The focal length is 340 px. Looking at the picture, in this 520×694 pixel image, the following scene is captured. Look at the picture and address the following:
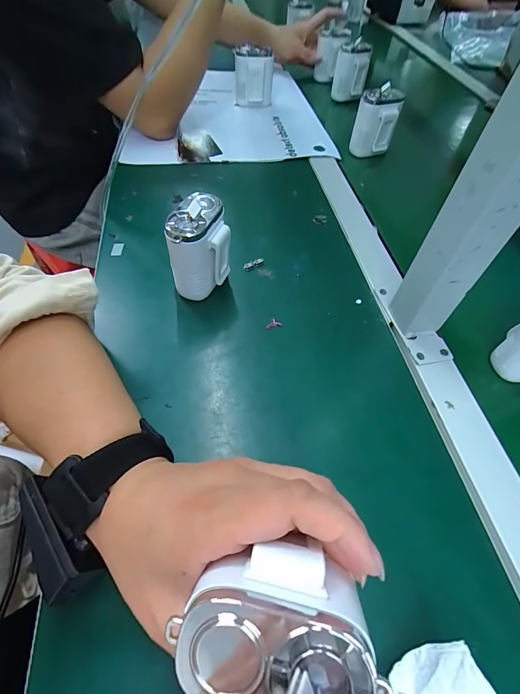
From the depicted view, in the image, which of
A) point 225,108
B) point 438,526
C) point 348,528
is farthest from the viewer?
point 225,108

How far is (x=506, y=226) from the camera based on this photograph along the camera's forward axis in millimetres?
233

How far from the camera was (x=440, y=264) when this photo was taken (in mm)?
262

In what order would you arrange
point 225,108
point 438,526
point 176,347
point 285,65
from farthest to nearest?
point 285,65, point 225,108, point 176,347, point 438,526

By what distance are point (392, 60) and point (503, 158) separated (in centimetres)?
123.4

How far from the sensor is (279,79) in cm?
61.4

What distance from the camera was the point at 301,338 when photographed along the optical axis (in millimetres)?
333

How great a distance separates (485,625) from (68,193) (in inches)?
32.83

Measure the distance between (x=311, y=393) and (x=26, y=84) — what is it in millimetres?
623

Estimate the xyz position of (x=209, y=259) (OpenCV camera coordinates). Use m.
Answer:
(-0.047, -0.081, 0.313)

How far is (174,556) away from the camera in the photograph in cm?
13.5

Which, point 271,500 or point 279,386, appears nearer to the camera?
point 271,500

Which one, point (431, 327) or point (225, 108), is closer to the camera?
point (431, 327)

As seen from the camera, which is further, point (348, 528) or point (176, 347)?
point (176, 347)

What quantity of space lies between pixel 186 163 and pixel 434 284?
1.355ft

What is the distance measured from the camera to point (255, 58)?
0.555m

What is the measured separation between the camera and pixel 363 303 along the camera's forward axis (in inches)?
14.05

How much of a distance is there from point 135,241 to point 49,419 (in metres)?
0.264

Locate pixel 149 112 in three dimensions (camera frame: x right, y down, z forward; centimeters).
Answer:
(-15.0, -31.9, 45.6)

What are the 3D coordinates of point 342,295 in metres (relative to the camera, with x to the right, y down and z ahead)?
(0.089, -0.056, 0.361)

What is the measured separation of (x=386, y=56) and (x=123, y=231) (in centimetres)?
119.8

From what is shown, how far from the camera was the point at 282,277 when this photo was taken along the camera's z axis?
379 mm

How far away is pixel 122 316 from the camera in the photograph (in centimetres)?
34.9
